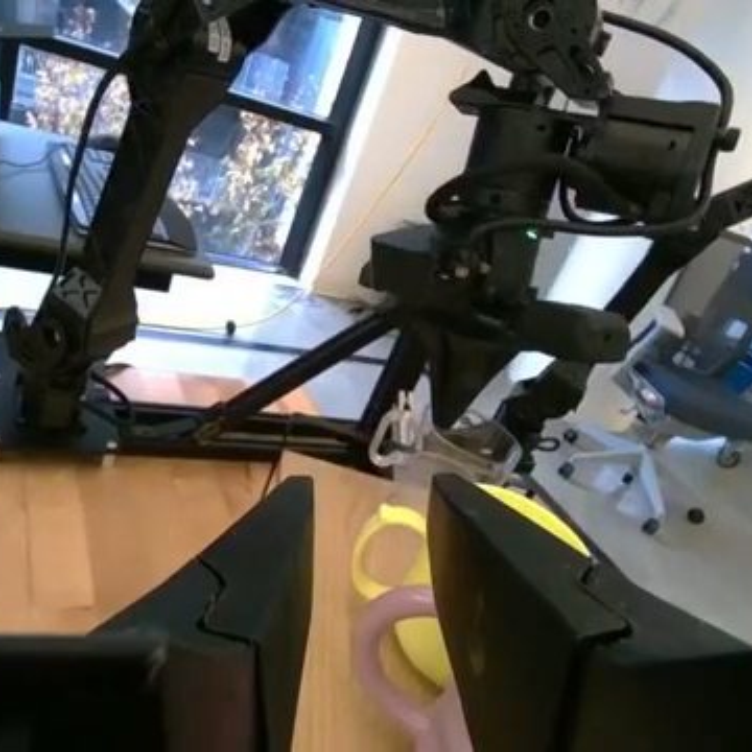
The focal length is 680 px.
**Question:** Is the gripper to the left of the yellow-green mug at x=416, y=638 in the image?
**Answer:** yes

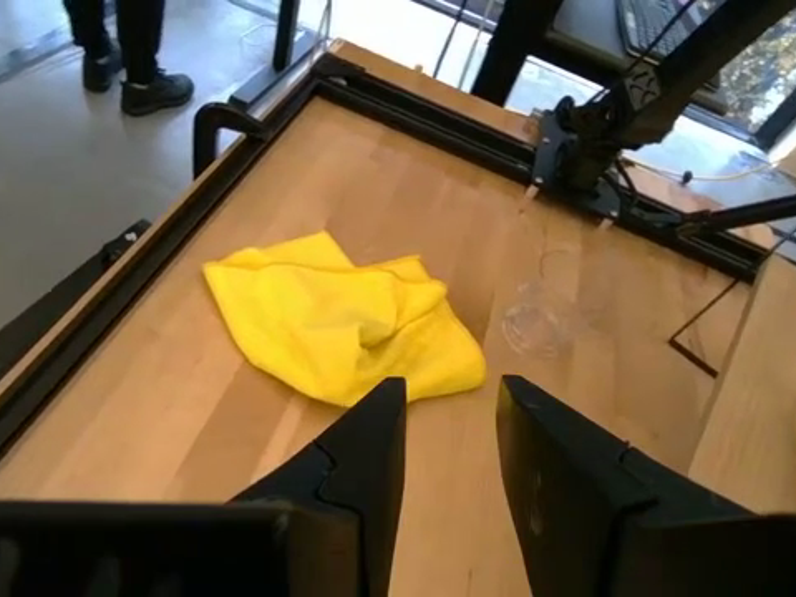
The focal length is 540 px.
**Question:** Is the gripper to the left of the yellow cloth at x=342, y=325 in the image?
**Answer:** no

